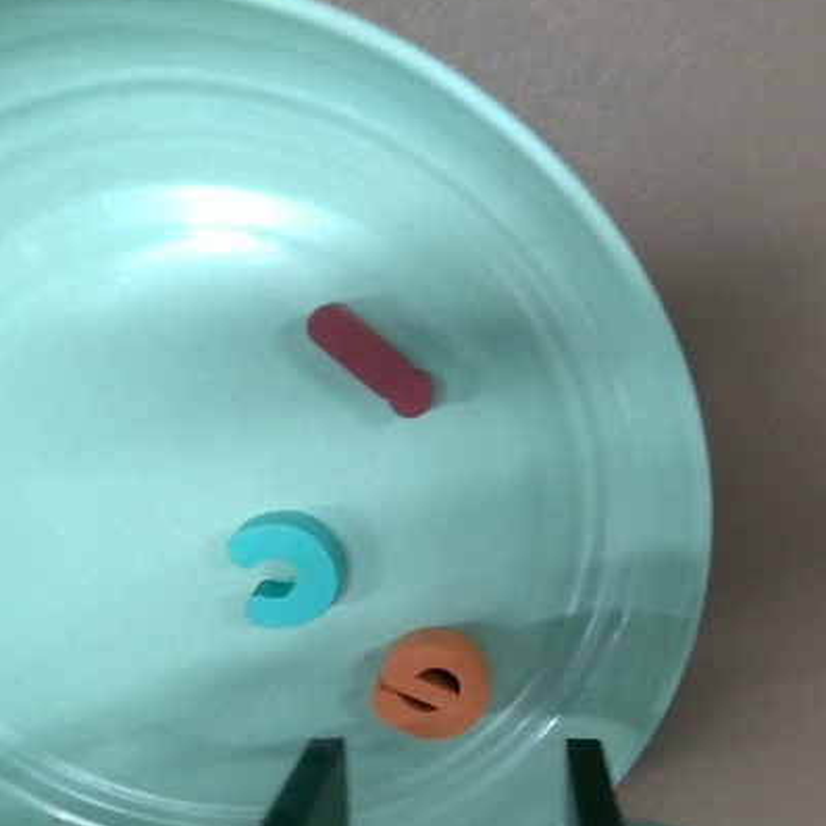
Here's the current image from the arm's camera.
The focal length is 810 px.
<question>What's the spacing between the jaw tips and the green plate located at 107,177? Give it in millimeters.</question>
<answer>133</answer>
